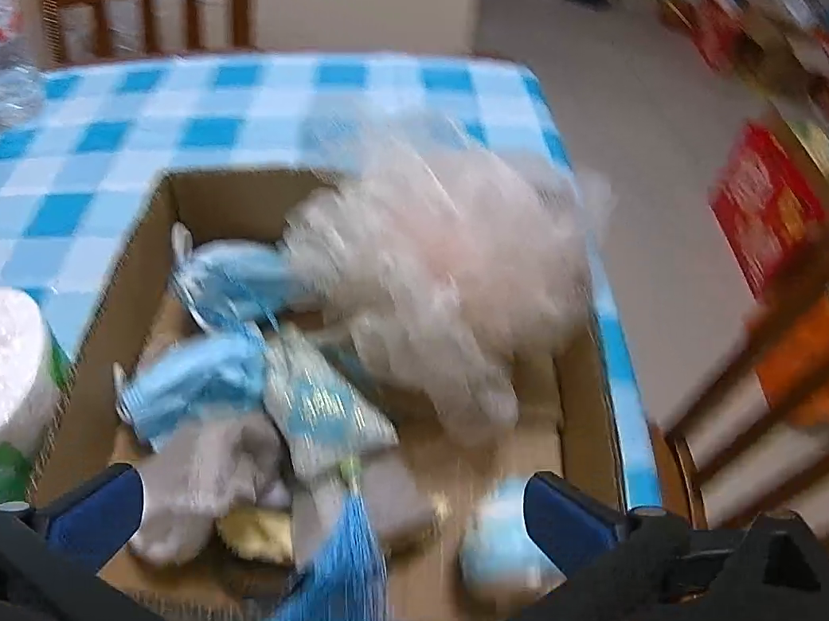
To bring the small doll over to the pouch, does the robot need to move it down or up in the image? Answer in JSON.
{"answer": "up"}
Across the image, toward the pouch, which way does the small doll need to go? Left or right? Answer in JSON.
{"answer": "left"}
Does the pouch measure over 2 centimeters across? Answer in JSON.
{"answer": true}
